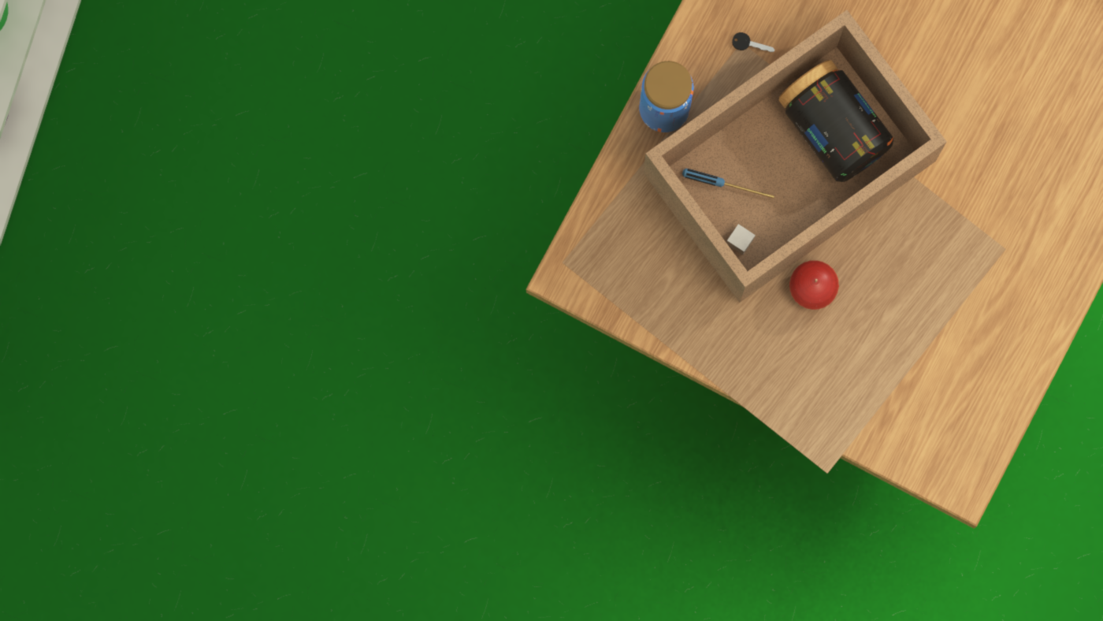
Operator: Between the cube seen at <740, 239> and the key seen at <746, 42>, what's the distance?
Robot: 0.8 ft
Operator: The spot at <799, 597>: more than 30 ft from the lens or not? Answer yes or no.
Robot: No
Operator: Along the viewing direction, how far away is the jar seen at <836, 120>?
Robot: 13.8 ft
